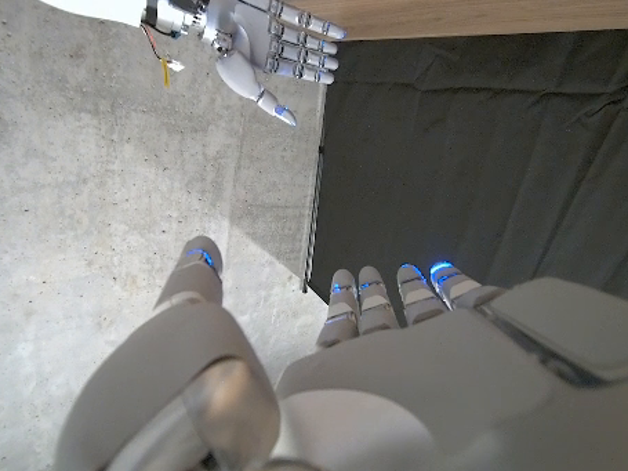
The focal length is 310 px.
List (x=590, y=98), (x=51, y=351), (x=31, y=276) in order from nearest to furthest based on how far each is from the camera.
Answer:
1. (x=590, y=98)
2. (x=31, y=276)
3. (x=51, y=351)

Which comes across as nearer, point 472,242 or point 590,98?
point 590,98

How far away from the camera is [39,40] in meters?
0.634

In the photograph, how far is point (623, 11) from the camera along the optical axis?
0.446 metres

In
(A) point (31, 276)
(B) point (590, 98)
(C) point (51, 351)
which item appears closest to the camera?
(B) point (590, 98)

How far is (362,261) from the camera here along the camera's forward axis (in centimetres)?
108.3

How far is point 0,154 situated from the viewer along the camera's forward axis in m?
0.639

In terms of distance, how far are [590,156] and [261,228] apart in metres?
0.897

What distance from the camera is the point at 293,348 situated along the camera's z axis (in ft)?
5.018

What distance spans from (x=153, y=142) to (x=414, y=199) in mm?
742

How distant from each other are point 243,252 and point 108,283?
446mm

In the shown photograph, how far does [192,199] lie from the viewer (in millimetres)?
950

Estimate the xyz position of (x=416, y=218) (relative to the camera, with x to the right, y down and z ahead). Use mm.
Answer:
(285, -41, 895)

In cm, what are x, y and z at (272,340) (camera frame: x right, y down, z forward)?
(-20.0, 45.7, 141.0)

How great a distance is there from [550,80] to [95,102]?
0.980 meters

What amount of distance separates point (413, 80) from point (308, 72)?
475mm

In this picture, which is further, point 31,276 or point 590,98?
point 31,276

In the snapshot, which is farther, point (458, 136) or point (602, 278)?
point (458, 136)

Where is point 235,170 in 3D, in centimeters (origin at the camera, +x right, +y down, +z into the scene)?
(-26.4, -19.5, 100.7)

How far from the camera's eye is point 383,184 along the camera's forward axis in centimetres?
97.0

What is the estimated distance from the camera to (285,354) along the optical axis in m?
1.507

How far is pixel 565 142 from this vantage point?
622 mm

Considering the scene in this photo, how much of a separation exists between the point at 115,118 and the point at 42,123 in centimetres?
15.1
